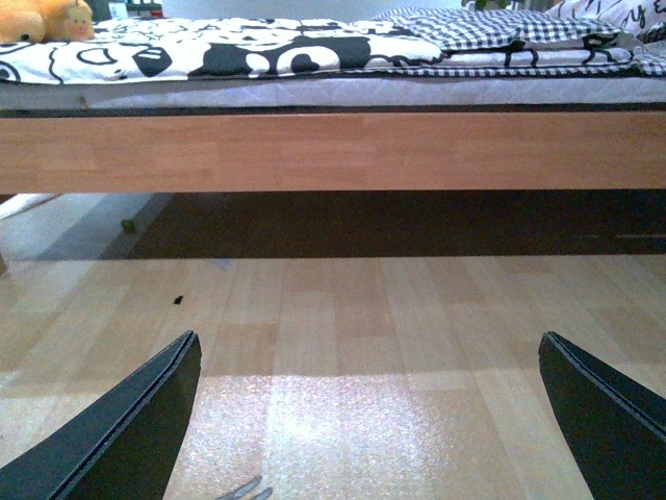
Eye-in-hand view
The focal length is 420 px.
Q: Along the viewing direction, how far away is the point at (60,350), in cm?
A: 84.2 centimetres
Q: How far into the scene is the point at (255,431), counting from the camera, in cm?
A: 67.1 centimetres
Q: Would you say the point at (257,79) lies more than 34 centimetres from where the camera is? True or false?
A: true
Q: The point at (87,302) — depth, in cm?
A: 97.4 centimetres
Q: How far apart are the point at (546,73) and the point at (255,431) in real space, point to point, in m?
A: 0.892 metres
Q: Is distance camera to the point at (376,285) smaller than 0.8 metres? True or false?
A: false
